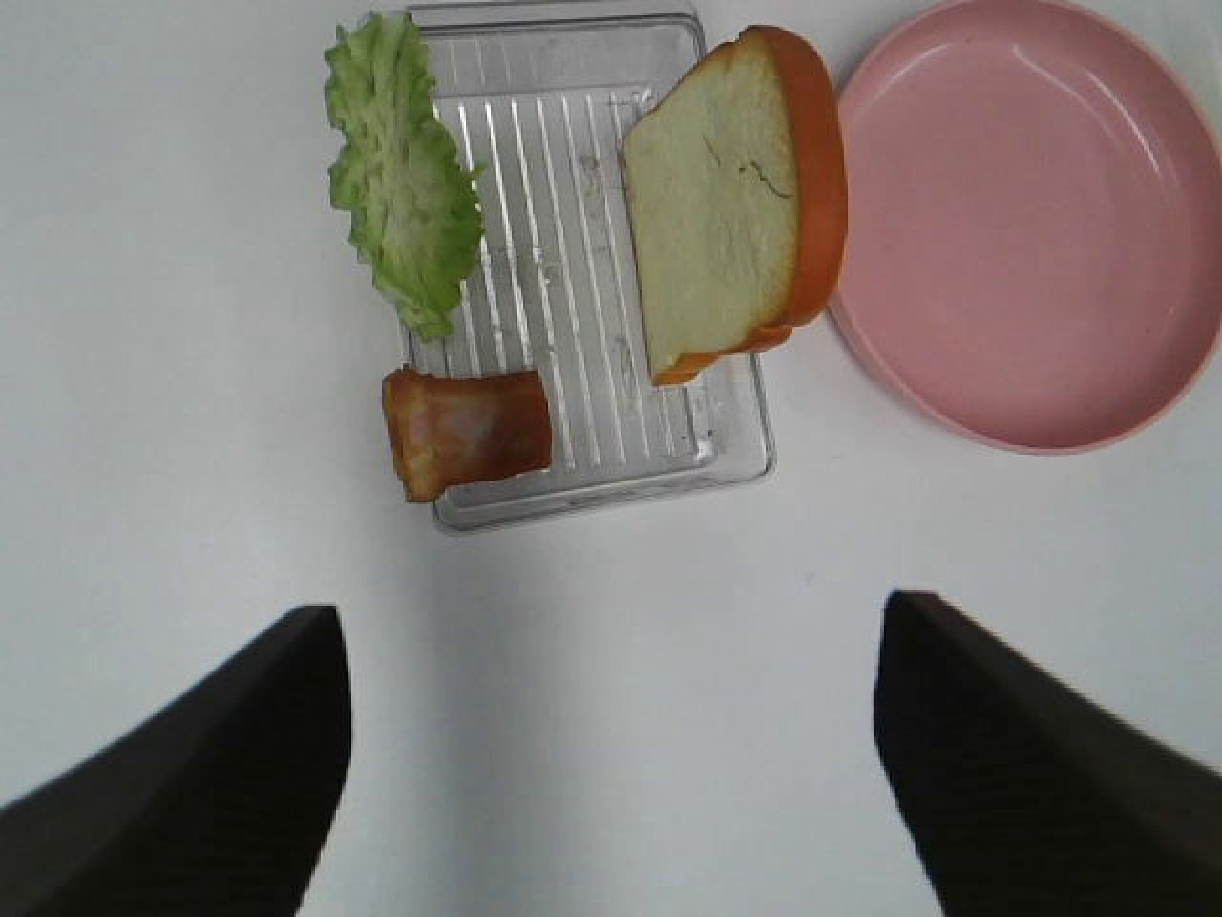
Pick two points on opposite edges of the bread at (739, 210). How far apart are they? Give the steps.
Real size: about 10.1 cm
Edge pixels: (719, 47), (757, 348)
Apparent size = sqrt((757 - 719)^2 + (348 - 47)^2) = 303 px
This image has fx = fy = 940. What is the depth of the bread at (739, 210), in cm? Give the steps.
Distance = focal length * real size / apparent size = 940 * 10.1 / 303 = 31.3 cm
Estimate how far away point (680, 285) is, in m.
0.365
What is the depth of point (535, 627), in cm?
38.8
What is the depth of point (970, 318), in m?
0.440
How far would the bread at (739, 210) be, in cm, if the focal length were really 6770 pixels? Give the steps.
Distance = focal length * real size / apparent size = 6770 * 10.1 / 303 = 225.7 cm
